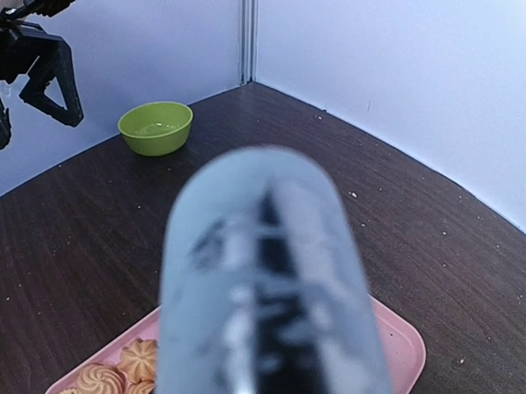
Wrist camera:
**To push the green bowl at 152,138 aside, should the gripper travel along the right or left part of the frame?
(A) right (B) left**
(B) left

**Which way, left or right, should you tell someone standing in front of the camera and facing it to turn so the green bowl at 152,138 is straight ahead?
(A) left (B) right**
(B) right

